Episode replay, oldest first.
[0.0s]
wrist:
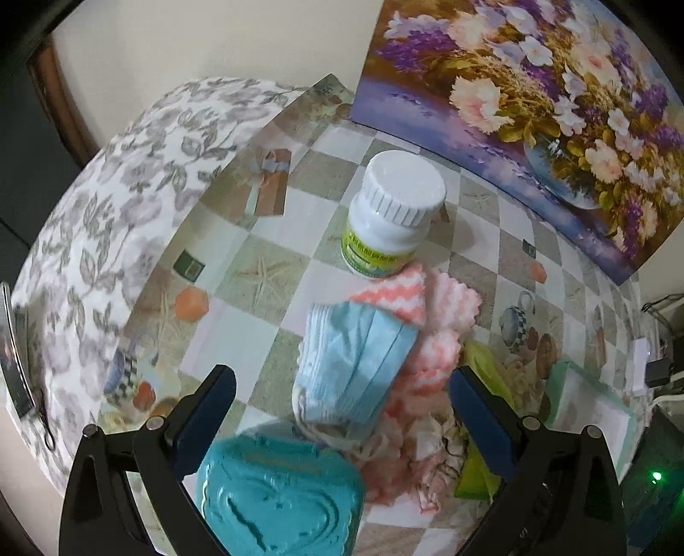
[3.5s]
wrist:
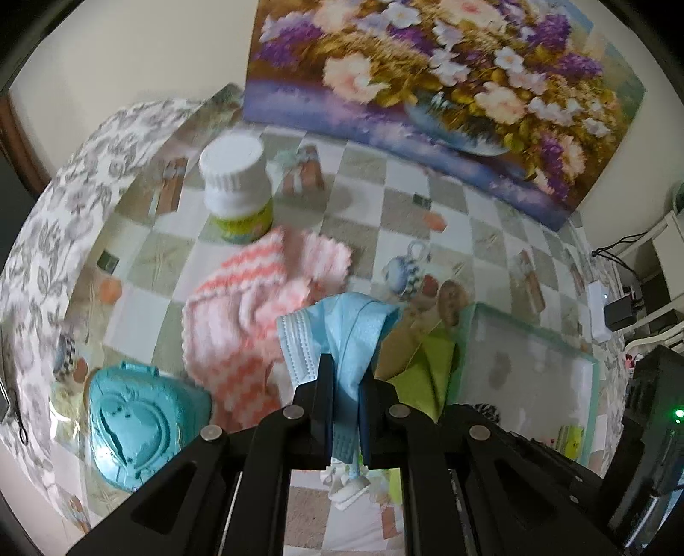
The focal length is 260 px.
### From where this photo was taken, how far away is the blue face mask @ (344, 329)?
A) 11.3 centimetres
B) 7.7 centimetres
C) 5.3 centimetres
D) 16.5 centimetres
A

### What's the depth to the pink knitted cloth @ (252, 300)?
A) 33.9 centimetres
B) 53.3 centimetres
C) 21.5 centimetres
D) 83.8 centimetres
C

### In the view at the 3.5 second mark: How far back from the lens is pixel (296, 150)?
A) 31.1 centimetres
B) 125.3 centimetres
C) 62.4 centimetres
A

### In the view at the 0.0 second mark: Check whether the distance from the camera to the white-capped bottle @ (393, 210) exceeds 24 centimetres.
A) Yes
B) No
B

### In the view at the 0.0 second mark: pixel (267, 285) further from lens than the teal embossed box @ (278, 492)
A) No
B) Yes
B

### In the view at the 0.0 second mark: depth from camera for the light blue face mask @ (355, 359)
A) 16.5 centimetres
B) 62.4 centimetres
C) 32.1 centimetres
A

